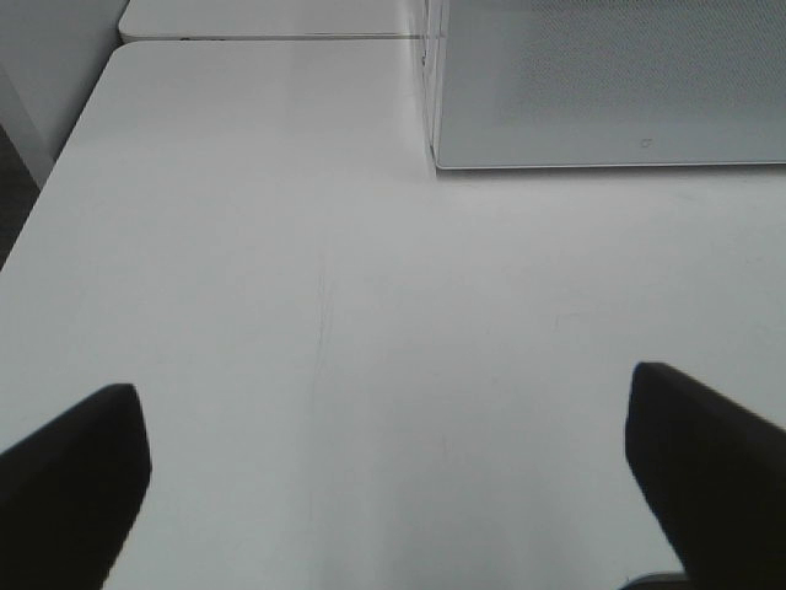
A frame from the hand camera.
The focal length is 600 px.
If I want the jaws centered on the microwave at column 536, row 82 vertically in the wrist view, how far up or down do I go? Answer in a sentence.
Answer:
In the end effector frame, the vertical misalignment between the approach axis and the microwave is 0.039 metres up.
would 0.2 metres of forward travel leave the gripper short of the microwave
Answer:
yes
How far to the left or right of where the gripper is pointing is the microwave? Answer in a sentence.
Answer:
Laterally, the microwave lies away from the gripper tips by 0.117 metres right.
